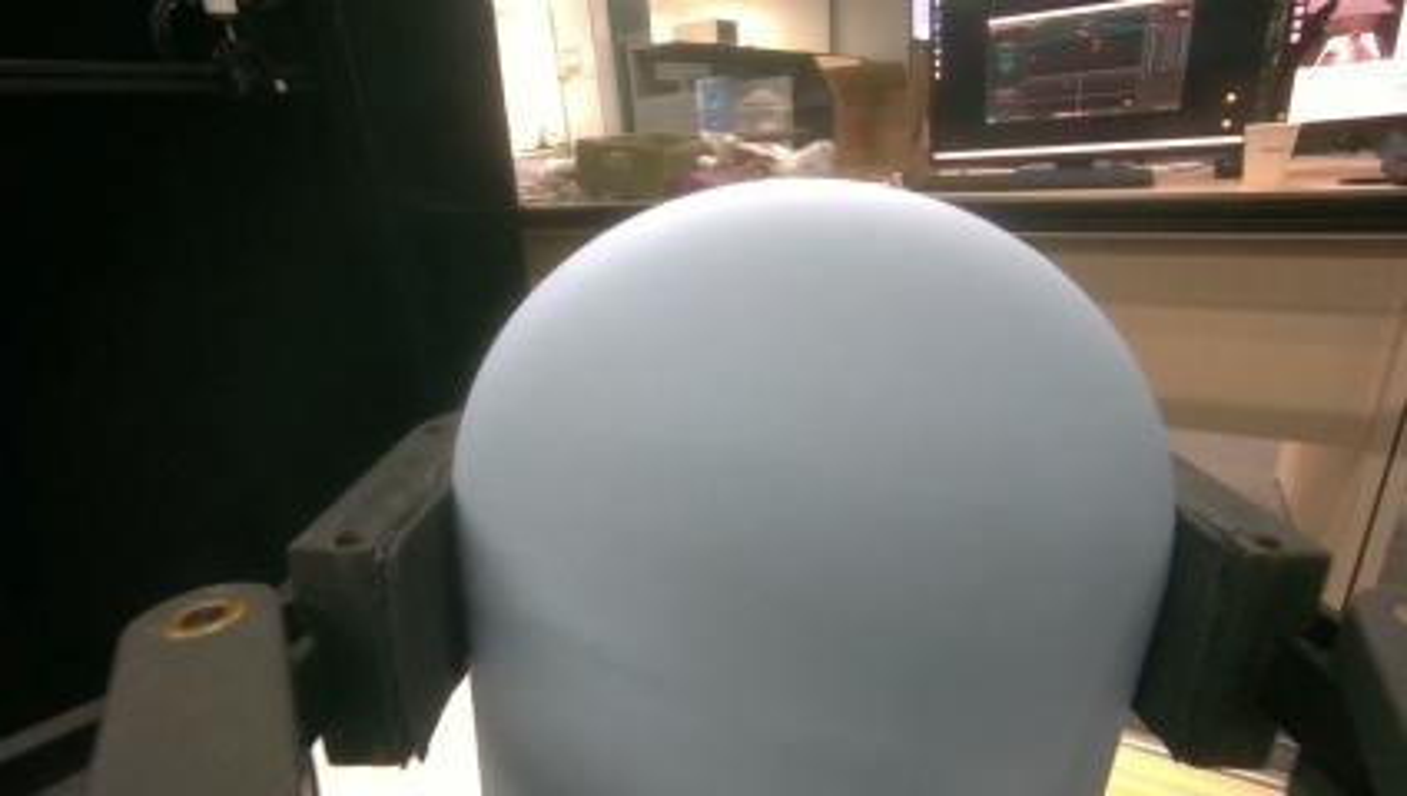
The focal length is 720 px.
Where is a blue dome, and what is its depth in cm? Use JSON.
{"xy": [814, 499], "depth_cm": 6.6}
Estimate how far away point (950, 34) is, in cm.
158.2
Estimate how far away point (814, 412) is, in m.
0.066
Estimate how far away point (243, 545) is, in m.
1.257
